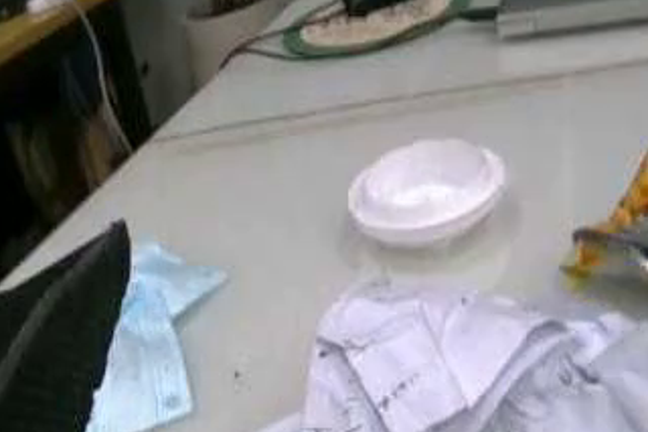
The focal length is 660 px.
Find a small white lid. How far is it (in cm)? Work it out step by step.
Pixel: (426, 185)
Edge pixels: (356, 228), (499, 156)
Span in pixels = sqrt((499 - 356)^2 + (228 - 156)^2) = 160 px
Actual span: about 9.3 cm
Depth = focal length * actual span / span in pixels = 660 * 9.3 / 160 = 38.4 cm
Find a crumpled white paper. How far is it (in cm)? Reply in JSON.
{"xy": [460, 418], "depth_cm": 21.6}
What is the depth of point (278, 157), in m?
0.510
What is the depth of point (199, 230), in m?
0.447
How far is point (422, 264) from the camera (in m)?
0.361
